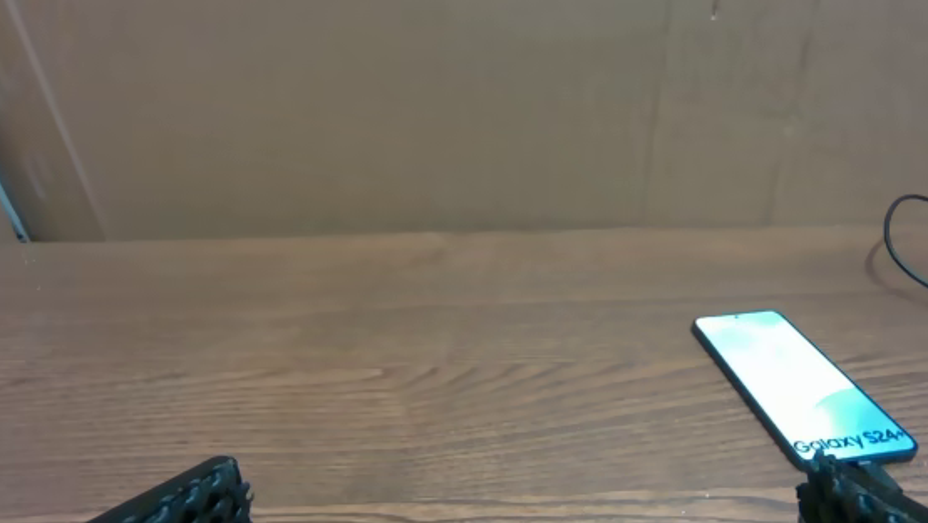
find the forward offset of the phone from the fingertips along the gripper's pointing direction
A. 109 millimeters B. 207 millimeters
=> B
